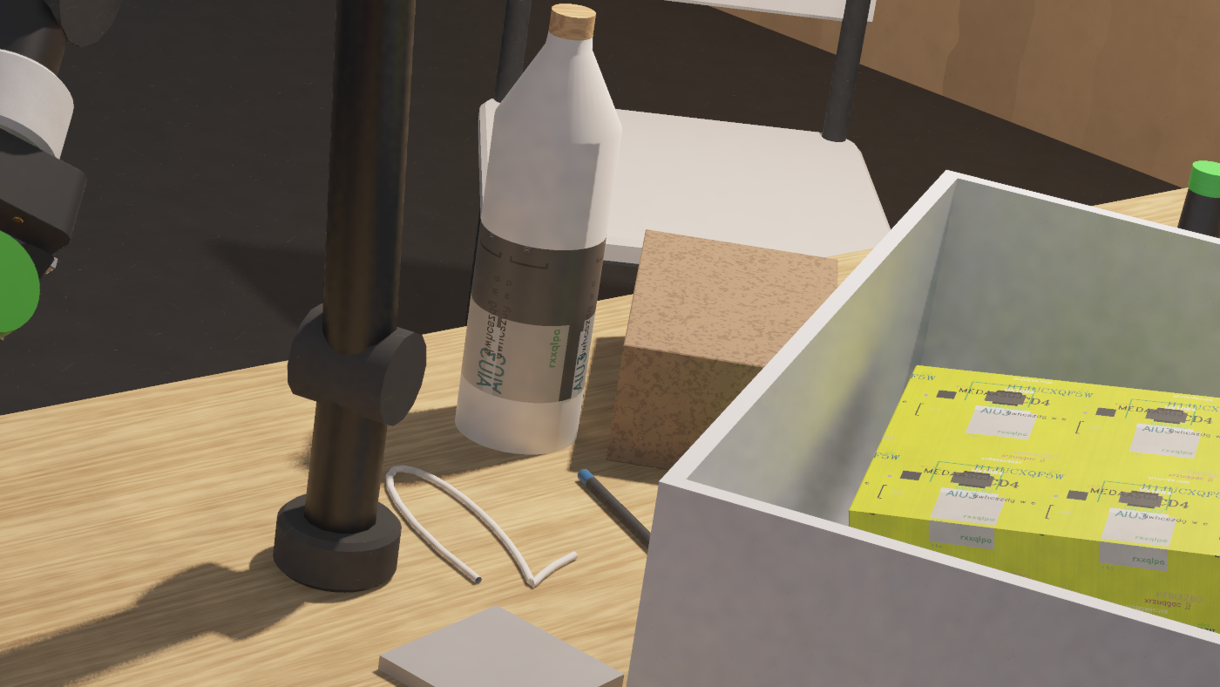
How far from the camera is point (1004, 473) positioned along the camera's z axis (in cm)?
180.7

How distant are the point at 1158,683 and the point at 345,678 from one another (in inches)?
20.03

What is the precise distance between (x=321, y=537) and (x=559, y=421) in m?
0.281

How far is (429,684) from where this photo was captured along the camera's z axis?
172.5 centimetres

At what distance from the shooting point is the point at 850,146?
11.006 ft

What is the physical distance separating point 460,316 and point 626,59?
124.9 centimetres

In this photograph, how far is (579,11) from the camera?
6.461ft

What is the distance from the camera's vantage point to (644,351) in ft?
6.649

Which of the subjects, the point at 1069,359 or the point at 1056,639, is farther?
the point at 1069,359

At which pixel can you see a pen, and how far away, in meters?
(614,506), 1.979 meters

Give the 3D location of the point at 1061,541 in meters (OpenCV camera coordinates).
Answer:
(0.269, 0.118, 1.744)

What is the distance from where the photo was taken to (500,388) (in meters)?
2.034

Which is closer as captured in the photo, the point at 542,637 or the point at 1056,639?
the point at 1056,639

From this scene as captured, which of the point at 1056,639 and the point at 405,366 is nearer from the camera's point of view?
the point at 1056,639

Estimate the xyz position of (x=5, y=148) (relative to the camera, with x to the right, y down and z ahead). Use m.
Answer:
(-0.284, -0.091, 1.376)

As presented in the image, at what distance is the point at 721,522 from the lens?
1525mm

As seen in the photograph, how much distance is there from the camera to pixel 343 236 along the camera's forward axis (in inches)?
68.56

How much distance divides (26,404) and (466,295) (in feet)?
2.357
